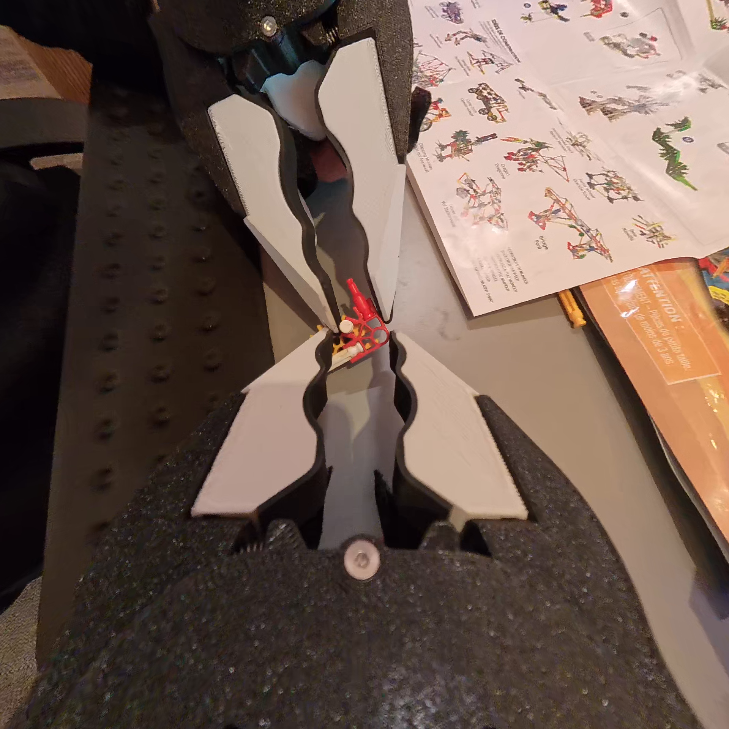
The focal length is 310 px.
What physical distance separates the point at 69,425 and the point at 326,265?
15.1 centimetres

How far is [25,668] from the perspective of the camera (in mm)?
722

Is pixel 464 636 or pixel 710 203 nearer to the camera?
pixel 464 636

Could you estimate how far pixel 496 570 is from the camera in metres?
0.050

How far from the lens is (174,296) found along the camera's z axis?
16.1 centimetres

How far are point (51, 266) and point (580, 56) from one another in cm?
44.3

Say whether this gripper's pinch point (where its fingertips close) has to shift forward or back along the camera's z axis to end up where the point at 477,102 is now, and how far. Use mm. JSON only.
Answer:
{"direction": "forward", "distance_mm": 73}

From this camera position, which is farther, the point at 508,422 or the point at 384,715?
the point at 508,422

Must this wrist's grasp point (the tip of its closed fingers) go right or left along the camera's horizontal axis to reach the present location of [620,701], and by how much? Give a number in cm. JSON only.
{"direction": "right", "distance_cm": 3.1}

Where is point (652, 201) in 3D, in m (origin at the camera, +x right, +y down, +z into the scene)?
(0.179, -0.101, 0.190)

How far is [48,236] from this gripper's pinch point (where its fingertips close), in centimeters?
22.0

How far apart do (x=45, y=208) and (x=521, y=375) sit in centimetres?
32.1

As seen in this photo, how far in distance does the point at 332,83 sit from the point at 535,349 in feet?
0.514

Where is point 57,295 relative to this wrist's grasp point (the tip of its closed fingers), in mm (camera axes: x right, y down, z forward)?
(-191, -28, 37)

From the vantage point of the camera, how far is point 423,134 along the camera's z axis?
0.216m

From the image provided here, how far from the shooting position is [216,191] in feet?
0.612

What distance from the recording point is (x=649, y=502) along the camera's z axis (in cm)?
14.6

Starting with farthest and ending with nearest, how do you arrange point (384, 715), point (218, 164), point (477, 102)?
1. point (477, 102)
2. point (218, 164)
3. point (384, 715)

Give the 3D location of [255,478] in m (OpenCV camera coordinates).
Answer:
(-0.024, 0.026, 0.069)

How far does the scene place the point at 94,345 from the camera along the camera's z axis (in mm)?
151

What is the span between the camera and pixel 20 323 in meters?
0.173

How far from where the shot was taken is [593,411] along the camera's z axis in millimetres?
161

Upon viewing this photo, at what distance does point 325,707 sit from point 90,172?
27.7 cm

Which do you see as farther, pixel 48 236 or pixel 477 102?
pixel 477 102

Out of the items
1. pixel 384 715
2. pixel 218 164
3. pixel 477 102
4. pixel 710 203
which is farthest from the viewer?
pixel 477 102

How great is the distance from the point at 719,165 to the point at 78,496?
401 mm

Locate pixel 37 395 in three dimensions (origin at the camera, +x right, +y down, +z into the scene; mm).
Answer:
(-193, 18, 181)
